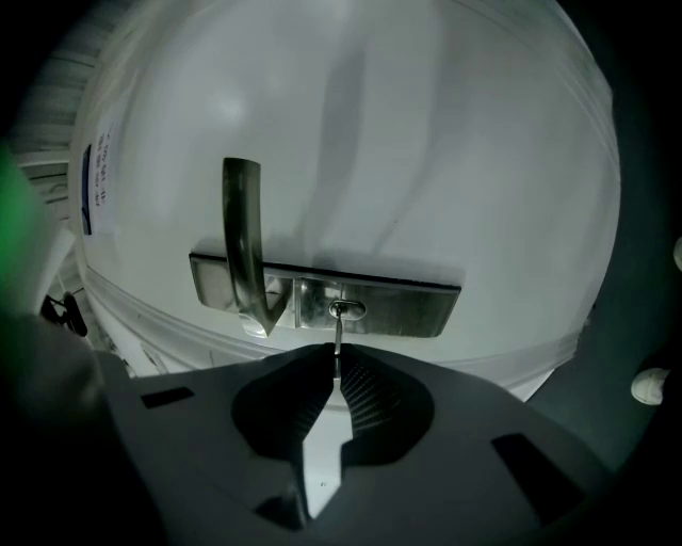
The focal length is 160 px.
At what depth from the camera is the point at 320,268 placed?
0.531 ft

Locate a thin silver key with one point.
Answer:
(337, 340)

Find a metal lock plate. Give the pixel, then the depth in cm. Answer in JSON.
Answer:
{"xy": [368, 305], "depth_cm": 16.6}

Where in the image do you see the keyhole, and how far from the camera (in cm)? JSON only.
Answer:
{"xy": [346, 309], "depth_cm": 16.7}

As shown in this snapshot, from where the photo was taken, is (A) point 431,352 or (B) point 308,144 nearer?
(B) point 308,144

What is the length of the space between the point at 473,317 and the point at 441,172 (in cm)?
18.8

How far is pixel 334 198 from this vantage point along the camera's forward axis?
0.14 metres

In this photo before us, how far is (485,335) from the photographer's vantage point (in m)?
0.19

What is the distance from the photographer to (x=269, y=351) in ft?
0.68

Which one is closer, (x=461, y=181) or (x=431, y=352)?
(x=461, y=181)

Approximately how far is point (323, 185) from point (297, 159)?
0.03 metres

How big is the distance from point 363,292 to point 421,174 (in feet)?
0.41

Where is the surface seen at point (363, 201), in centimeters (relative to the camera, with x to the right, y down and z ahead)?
(2.1, -6.1, 13.7)

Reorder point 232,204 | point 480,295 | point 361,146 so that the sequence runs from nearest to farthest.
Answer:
point 232,204, point 361,146, point 480,295

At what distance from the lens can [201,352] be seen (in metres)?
0.21

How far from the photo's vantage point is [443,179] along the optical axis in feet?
0.41

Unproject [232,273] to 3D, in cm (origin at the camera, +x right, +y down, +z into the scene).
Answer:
(-7.1, 0.3, 9.4)

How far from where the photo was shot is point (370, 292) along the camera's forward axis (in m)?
0.16

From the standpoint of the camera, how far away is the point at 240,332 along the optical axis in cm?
19.9

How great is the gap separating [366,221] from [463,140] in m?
0.13

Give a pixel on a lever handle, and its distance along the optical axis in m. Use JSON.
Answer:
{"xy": [242, 240], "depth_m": 0.089}
